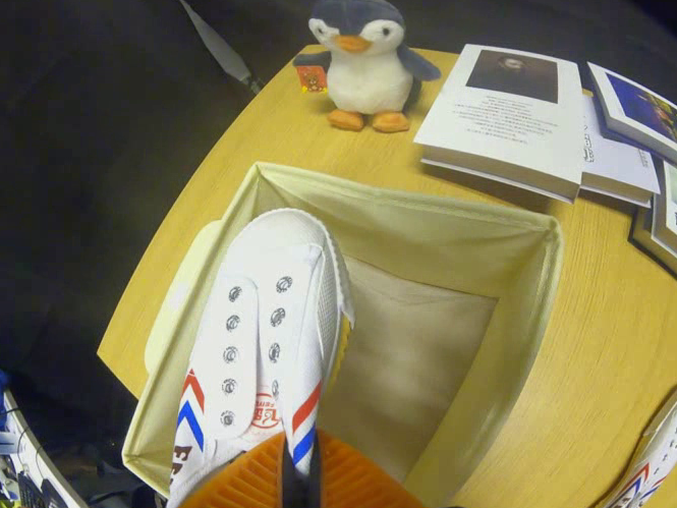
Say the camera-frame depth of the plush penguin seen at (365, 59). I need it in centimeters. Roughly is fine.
The depth is 32 centimeters.
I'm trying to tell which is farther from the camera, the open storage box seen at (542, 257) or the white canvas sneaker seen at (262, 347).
The open storage box is farther.
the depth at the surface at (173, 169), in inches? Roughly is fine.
The camera is 33 inches from the surface at (173, 169).
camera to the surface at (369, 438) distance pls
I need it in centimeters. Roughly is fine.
About 28 centimeters from the camera.
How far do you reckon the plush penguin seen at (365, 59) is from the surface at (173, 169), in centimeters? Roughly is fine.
My estimate is 71 centimeters.
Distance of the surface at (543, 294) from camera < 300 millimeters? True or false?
True.
